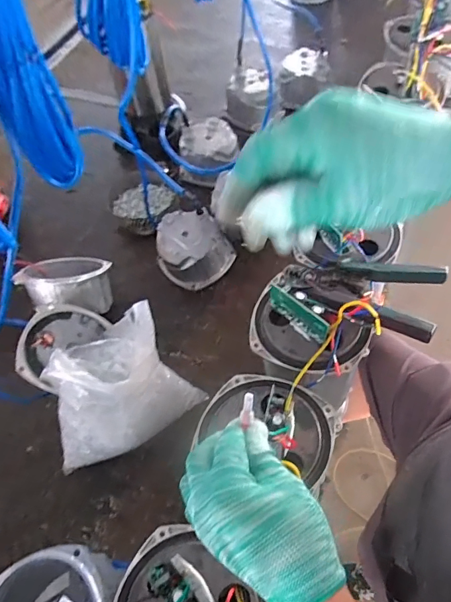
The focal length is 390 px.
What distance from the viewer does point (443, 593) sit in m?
0.235

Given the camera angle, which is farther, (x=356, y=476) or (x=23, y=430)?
(x=356, y=476)

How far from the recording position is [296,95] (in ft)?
3.640

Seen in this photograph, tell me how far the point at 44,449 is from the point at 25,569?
320 mm

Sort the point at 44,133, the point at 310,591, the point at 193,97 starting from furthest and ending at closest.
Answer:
1. the point at 193,97
2. the point at 44,133
3. the point at 310,591

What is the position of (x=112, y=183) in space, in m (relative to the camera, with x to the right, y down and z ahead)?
(-0.237, -0.233, 1.018)

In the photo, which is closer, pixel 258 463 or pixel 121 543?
pixel 258 463

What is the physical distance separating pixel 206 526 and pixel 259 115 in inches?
39.76

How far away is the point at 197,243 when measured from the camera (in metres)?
0.775

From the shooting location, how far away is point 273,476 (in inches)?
10.43

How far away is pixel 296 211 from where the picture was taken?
0.866 feet

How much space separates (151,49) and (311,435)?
95.3cm

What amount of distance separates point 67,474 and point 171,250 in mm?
414

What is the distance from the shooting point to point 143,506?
22.04 inches

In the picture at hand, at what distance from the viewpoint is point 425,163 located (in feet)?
0.802

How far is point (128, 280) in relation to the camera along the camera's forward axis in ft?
2.724

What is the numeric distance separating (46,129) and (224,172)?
33.7cm

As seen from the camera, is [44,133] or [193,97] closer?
[44,133]

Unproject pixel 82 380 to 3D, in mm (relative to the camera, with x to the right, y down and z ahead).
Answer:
(-174, 109, 515)

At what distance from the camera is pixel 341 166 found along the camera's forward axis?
24.9cm

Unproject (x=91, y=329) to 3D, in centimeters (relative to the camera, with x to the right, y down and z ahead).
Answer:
(-22.2, 6.4, 72.5)

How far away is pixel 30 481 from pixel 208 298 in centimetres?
42.3

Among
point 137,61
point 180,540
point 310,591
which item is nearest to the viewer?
point 310,591
